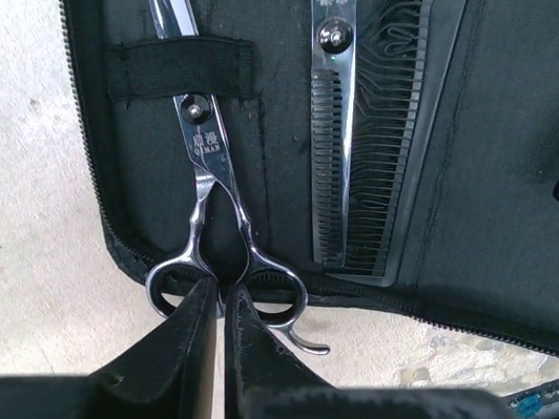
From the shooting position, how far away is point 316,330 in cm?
17.2

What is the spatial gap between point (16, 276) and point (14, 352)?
3.9cm

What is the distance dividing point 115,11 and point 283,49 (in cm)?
4.6

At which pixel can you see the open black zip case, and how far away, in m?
(509,202), 0.136 m

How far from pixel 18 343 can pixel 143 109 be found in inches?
4.62

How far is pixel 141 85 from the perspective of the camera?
124 millimetres

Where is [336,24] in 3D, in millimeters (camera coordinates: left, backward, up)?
(-14, -117, 47)

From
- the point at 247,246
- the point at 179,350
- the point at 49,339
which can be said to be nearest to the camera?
the point at 179,350

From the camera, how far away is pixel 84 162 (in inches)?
5.63

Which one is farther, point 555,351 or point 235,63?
point 555,351

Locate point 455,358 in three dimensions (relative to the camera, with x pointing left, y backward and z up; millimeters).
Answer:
(-68, -179, -58)

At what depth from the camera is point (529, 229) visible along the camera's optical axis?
0.453ft

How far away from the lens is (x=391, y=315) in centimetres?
17.0

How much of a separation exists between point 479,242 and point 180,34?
0.107 m

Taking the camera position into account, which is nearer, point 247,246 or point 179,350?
point 179,350

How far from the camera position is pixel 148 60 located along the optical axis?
121 mm

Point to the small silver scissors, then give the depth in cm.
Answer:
[214,160], 13.2 cm

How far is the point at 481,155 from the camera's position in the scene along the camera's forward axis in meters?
0.132

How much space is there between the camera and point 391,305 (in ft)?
0.515
